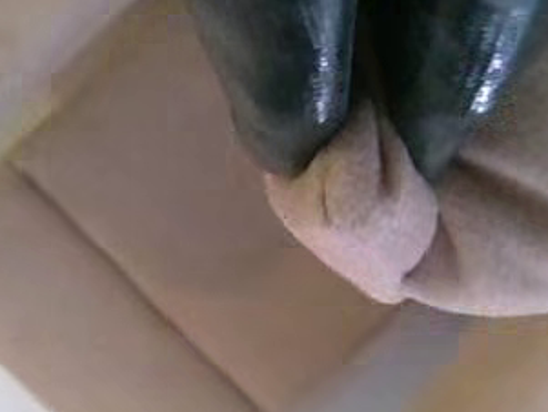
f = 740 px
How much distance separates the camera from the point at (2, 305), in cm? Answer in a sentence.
The camera is separated from the point at (2, 305) by 104.7 cm.

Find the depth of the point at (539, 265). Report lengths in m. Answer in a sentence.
Measured from the camera, the point at (539, 265) is 0.105 m away.

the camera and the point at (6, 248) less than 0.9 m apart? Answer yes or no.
no

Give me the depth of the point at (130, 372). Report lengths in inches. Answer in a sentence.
The point at (130, 372) is at a depth of 43.8 in.

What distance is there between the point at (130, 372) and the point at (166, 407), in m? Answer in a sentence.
As the crow flies, the point at (130, 372) to the point at (166, 407) is 0.077 m.

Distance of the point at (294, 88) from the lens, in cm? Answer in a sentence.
The distance from the camera to the point at (294, 88) is 6.9 cm.

